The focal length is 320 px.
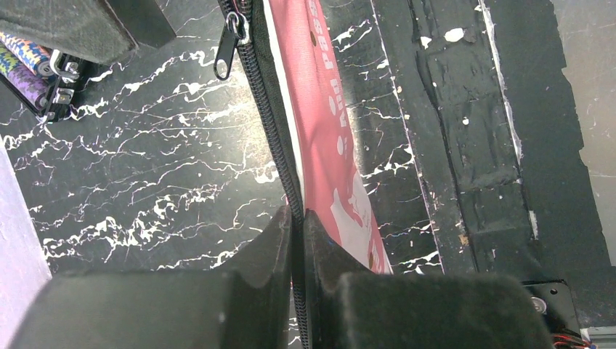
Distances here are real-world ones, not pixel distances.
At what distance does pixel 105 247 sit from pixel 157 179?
0.183 meters

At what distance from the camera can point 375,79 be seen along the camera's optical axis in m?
0.357

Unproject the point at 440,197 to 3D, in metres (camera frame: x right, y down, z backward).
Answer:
(0.159, 0.022, -0.361)

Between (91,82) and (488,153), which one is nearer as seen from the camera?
(488,153)

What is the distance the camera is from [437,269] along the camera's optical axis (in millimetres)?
372

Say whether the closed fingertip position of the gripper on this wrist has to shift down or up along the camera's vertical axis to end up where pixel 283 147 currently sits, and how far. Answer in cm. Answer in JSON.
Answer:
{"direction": "up", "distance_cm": 2.9}

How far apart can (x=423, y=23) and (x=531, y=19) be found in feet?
0.324

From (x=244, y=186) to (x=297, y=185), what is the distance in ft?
1.046

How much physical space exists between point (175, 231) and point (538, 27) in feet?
1.701

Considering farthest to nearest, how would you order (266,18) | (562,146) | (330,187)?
1. (562,146)
2. (330,187)
3. (266,18)

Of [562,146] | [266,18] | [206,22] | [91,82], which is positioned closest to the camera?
[266,18]

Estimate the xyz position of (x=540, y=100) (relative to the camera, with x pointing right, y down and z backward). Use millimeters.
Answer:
(237, -77, -310)

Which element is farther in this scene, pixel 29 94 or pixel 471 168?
pixel 29 94

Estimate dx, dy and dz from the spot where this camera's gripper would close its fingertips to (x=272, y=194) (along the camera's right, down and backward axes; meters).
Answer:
(-0.038, 0.005, -0.275)

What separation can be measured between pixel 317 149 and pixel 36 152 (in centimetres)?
64.3

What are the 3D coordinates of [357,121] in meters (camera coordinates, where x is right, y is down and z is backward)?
(0.066, -0.067, -0.371)

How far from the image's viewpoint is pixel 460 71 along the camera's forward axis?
0.331 meters

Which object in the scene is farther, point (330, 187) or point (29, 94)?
point (29, 94)

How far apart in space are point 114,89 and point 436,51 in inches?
18.00

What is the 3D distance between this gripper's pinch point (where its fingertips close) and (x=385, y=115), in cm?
24.9

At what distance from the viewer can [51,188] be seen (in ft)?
1.863

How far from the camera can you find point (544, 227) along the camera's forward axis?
328mm

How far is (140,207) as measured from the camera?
0.506 metres

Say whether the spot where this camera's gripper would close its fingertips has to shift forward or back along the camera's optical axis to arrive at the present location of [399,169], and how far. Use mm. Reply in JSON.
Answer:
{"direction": "forward", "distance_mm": 216}

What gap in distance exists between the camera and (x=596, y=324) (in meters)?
0.325

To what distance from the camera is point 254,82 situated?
0.392 ft

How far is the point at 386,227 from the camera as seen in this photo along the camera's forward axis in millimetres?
382
